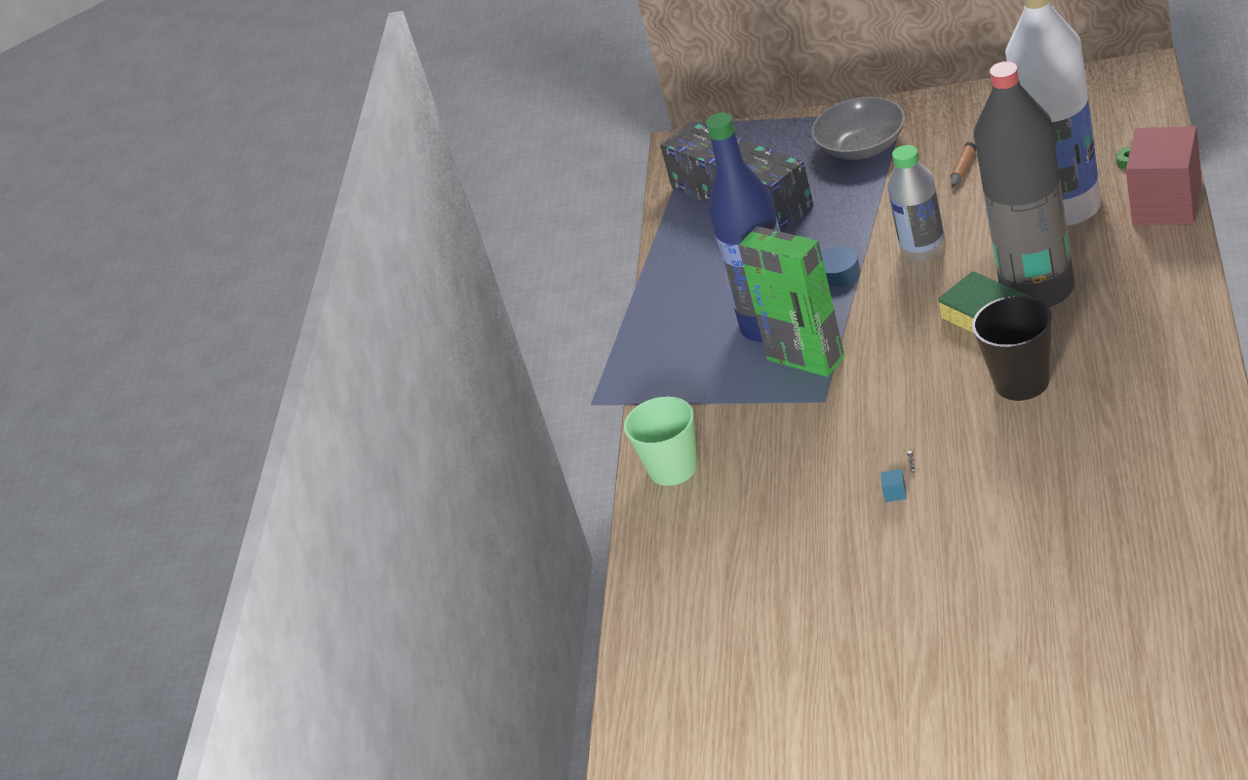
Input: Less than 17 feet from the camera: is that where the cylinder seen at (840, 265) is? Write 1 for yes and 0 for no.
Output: 1
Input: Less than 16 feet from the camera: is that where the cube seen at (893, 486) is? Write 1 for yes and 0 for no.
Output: 1
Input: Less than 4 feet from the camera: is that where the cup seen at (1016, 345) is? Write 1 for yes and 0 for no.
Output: 0
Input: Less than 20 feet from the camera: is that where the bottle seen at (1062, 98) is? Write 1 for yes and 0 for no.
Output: 1
